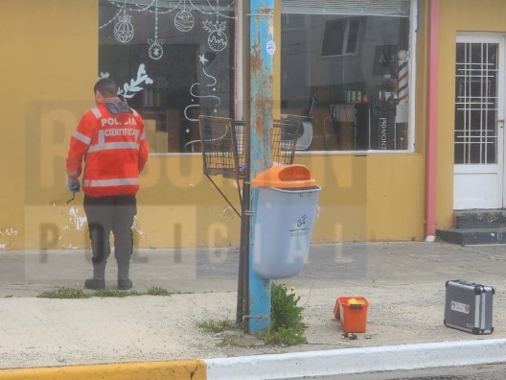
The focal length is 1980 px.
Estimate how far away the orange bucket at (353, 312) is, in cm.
1452.3
